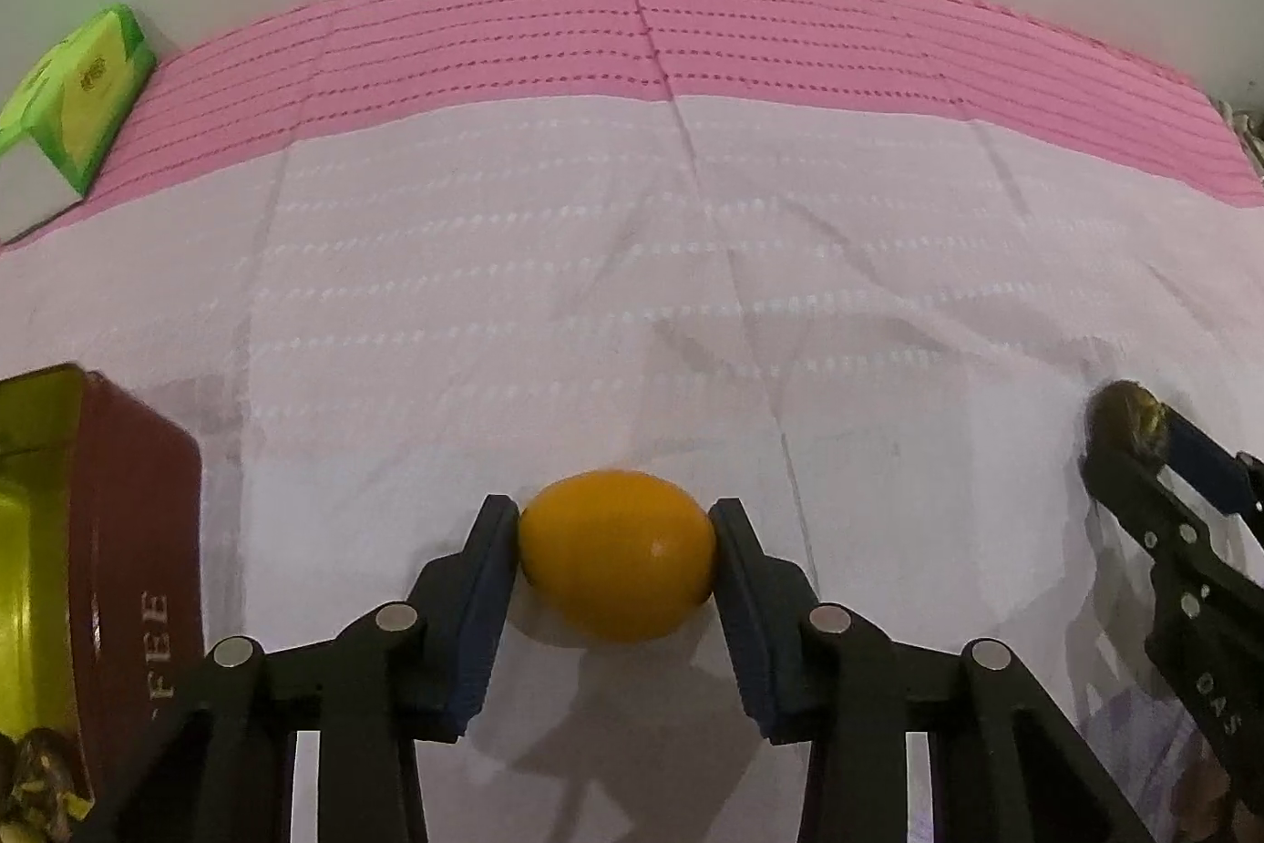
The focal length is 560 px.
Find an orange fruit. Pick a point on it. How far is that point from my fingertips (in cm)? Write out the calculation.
Where the fingertips would meet: pixel (609, 512), depth ≈ 13.1 cm
Orange fruit: pixel (620, 548), depth ≈ 9.5 cm
Forward = object depth − fingertip depth = 9.5 − 13.1 = -3.6 cm
Right of the fingertips ≈ 0.2 cm
Down from the fingertips ≈ -0.3 cm
Total distance = √(forward² + right² + down²) = √((-3.6)² + 0.2² + (-0.3)²) = 3.6 cm
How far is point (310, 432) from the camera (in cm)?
13.6
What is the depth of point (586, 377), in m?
0.145
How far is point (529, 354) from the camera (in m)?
0.148
